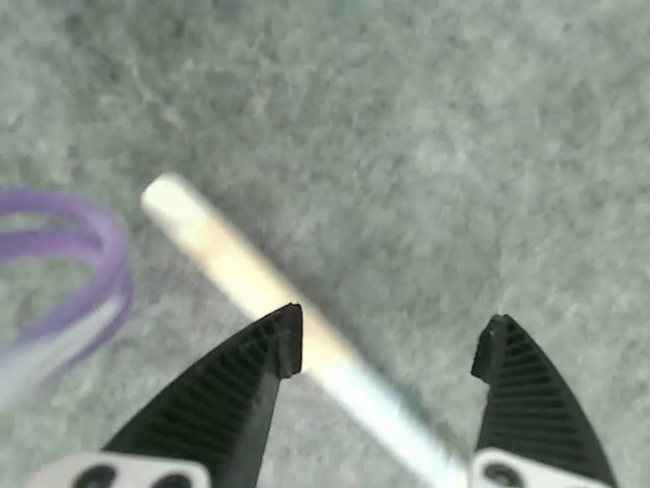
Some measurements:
**Depth estimate for the pale stick at (239, 269), please.**
12.7 centimeters.

**20 centimeters — is the spot at (31, 162) closer than that to the camera? Write 1 for yes and 0 for no.**
1

**Which object, the spot at (295, 37) or the spot at (335, 470), has more distance to the camera?**
The spot at (335, 470).

**Quick check: how far is the spot at (74, 445) from the pale stick at (239, 269)?**
9.0 centimeters.

**Where along the depth axis is the spot at (47, 191), counting from the camera?**
12.4 centimeters.

**From the viewpoint of this shot, is the spot at (112, 427) under 10 centimeters away? Write 1 for yes and 0 for no.**
0

**Which one's nearer, the spot at (74, 445) or the spot at (418, 108)?**
The spot at (418, 108).

**Report the point-to-point distance between the spot at (31, 162) and the spot at (47, 191).**
0.8 centimeters.

